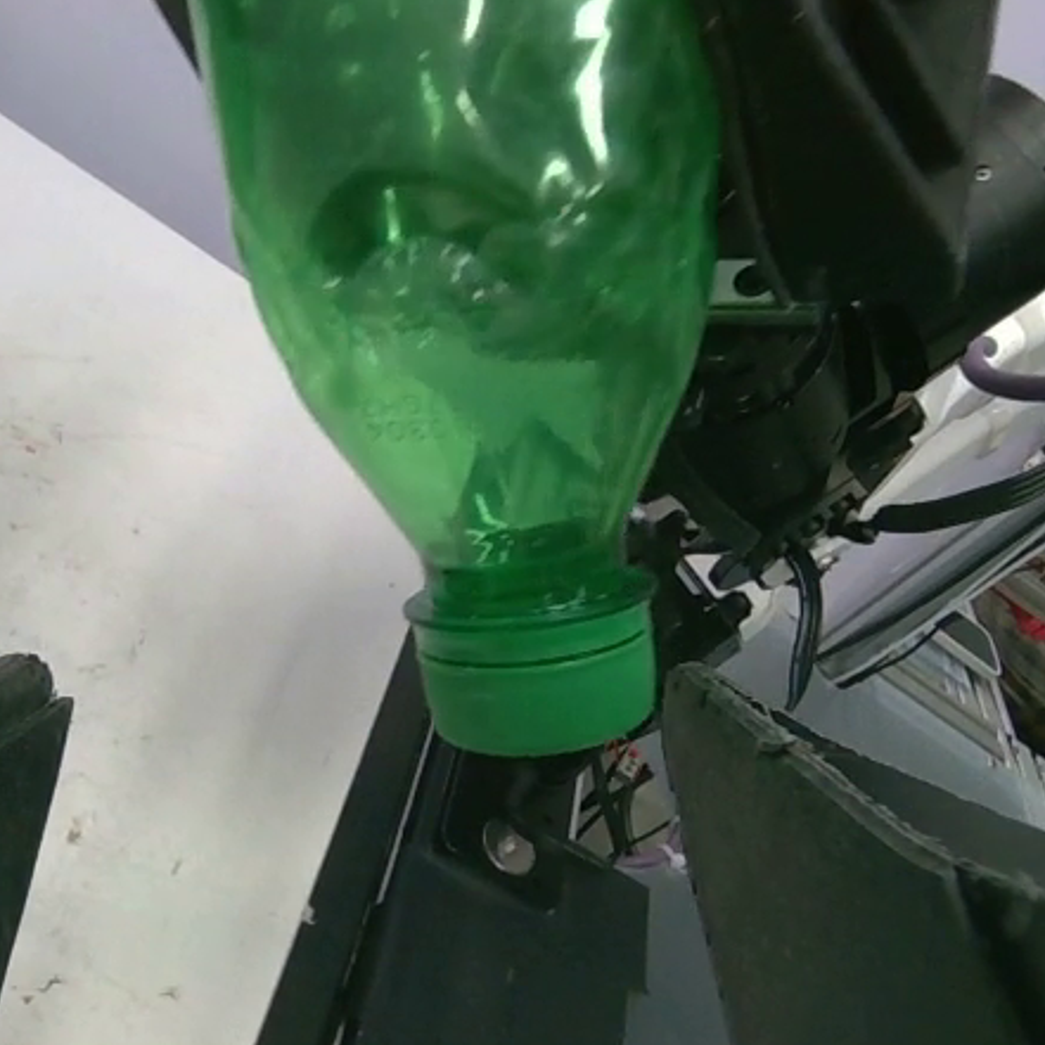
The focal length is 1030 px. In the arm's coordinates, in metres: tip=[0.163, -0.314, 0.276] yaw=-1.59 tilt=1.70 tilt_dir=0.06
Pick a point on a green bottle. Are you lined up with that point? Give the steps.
Green bottle: at (467, 122)
Spot straight below the gripper: (354, 678)
Error right in the image ≈ -0.027 m, ignoring height (the point only appears right of the landing spot because of the viewpoint)
Error up in the image ≈ 0.011 m
Image right, in the arm's axes = (cos(yaw), sin(yaw)) = (cos(-1.59), sin(-1.59)) = (-0.019, -1.000)
Image up, in the arm's axes = (-sin(yaw), cos(yaw)) = (1.000, -0.019)
Move = error right * image right + error up * image up = -0.027 * (-0.019, -1.000) + 0.011 * (1.000, -0.019) = (0.012, 0.027) m
New position = tip + move = (0.163, -0.314) + (0.012, 0.027) = (0.175, -0.287) m
Length of the move = sqrt(0.012^2 + 0.027^2) = 0.030 m
Lined up (within 0.02 m)? 0.030 >= 0.02, so no
